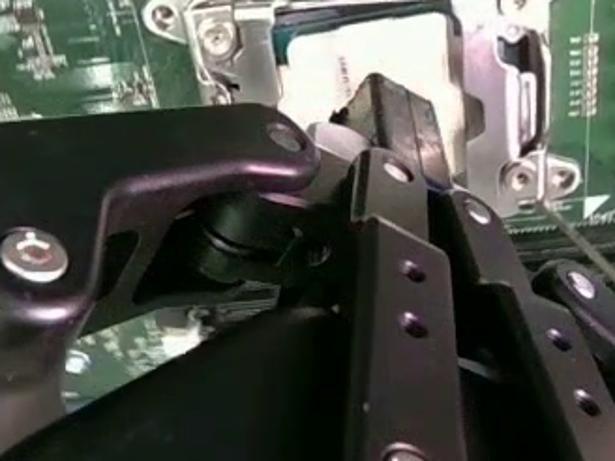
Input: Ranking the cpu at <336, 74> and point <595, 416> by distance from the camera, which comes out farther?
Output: The cpu at <336, 74>.
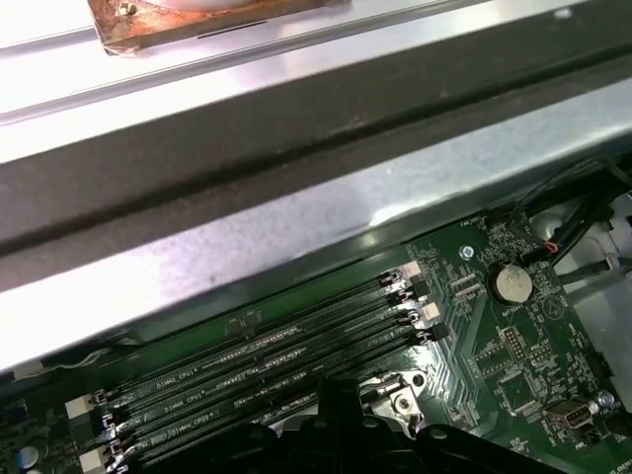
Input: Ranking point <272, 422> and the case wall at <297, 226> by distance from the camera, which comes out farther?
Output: Point <272, 422>.
